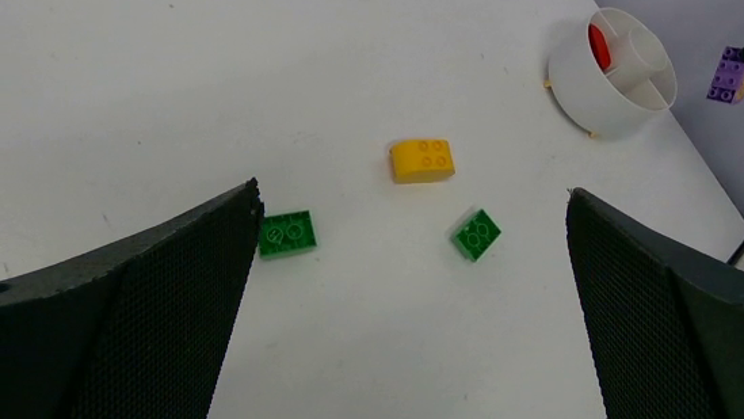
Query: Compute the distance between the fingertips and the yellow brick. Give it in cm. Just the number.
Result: 35.5
